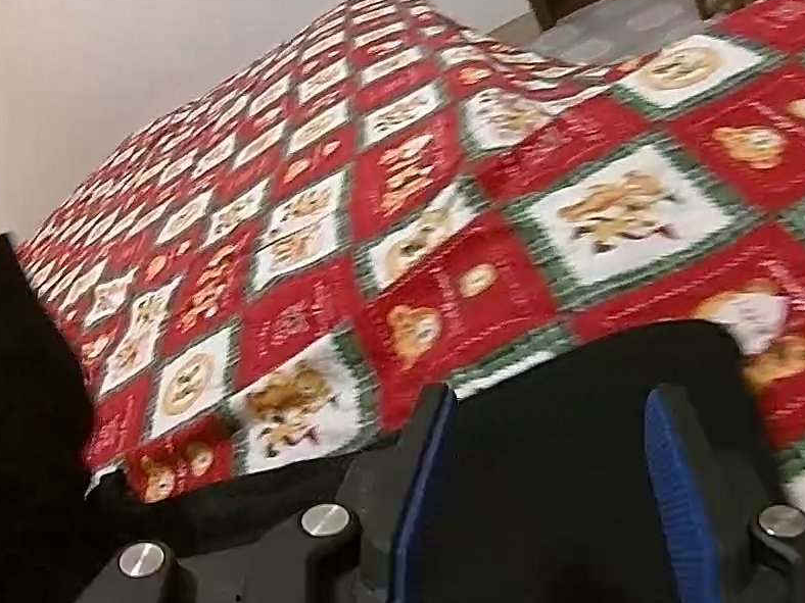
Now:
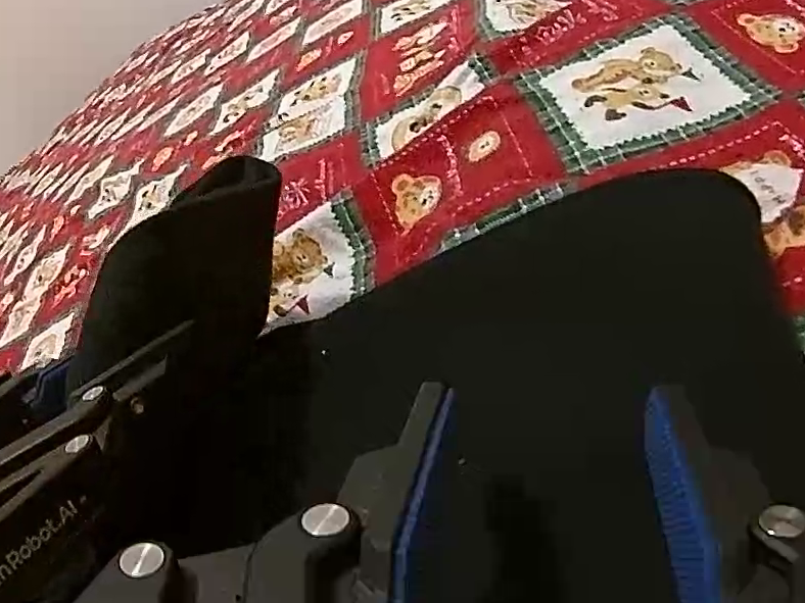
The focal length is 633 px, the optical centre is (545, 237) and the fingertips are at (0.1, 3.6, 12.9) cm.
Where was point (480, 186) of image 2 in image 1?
[478, 323]
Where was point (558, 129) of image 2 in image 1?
[548, 263]
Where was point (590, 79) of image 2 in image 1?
[577, 207]
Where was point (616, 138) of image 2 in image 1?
[606, 272]
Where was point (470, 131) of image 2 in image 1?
[464, 262]
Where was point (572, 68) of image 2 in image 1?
[559, 195]
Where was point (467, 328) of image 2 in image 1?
[476, 477]
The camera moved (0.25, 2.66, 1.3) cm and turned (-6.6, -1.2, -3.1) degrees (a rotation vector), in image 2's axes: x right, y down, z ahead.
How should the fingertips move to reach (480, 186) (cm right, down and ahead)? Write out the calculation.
Same point in image 1: (478, 323)
Lens distortion: small
Without the rotation = (478, 323) rotated by (6.6, 1.2, 3.1) degrees = (489, 246)
Disparity in y = 246 - 186 = 60 px
Pixels from centre = 246 - 237 = 9 px
Depth = (focal length * move down - pixels from centre * move ahead) / disparity = (633 * 2.66 - 9 * 1.3) / 60 = (1683.78 - 11.7) / 60 = 1672.08 / 60 = 27.9 cm
Right of the camera = (x - centre x) * depth / focal length = (480 - 545) * 27.9 / 633 = -2.9 cm
Down from the camera = (y - centre y) * depth / focal length = (186 - 237) * 27.9 / 633 = -2.2 cm
From the fingertips = (right, down, depth) - fingertips = (-2.9, -2.2, 27.9) - (0.1, 3.6, 12.9) = (-3.0, -5.8, 15.0) cm
Between the fingers? no
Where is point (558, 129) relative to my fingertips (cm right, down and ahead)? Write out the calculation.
Same point in image 1: (548, 263)
Lens distortion: small
Without the rotation = (548, 263) rotated by (6.6, 1.2, 3.1) degrees = (562, 190)
Disparity in y = 190 - 129 = 61 px
Pixels from centre = 190 - 237 = -47 px
Depth = (focal length * move down - pixels from centre * move ahead) / disparity = (633 * 2.66 - (-47) * 1.3) / 61 = (1683.78 - (-61.1)) / 61 = 1744.88 / 61 = 28.6 cm
Right of the camera = (x - centre x) * depth / focal length = (558 - 545) * 28.6 / 633 = 0.6 cm
Down from the camera = (y - centre y) * depth / focal length = (129 - 237) * 28.6 / 633 = -4.9 cm
From the fingertips = (right, down, depth) - fingertips = (0.6, -4.9, 28.6) - (0.1, 3.6, 12.9) = (0.5, -8.5, 15.7) cm
Between the fingers? no
